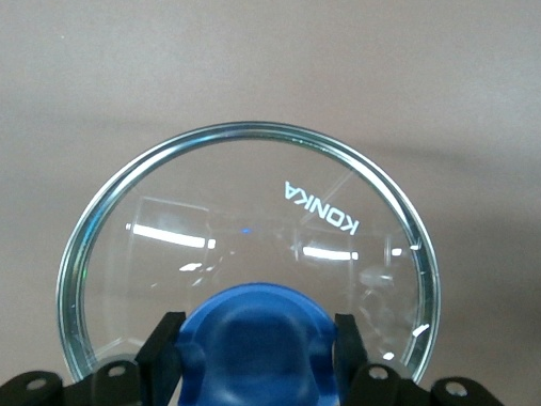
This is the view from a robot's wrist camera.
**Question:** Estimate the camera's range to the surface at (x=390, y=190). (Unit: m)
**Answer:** 0.203 m

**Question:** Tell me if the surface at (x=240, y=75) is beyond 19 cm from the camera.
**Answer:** yes

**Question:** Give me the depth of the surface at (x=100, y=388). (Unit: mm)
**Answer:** 109 mm

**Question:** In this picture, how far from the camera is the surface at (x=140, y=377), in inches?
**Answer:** 4.5 in

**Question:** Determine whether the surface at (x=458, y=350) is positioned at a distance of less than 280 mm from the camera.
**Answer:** no

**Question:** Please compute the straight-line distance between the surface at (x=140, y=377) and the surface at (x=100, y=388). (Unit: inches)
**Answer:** 0.4 in

